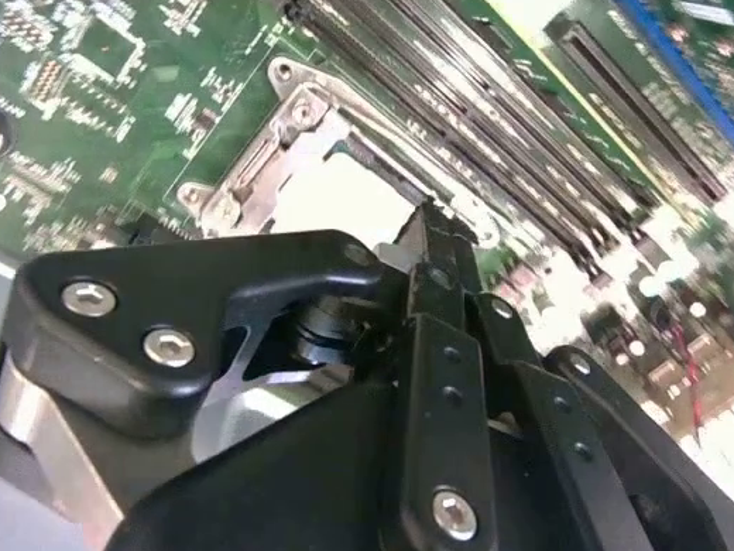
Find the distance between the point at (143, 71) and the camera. 0.179 metres.
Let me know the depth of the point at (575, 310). Approximately 0.233 metres.
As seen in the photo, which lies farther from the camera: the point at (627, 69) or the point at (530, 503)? The point at (627, 69) is farther.
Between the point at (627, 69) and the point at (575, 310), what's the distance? Roughly 0.099 metres in a straight line.
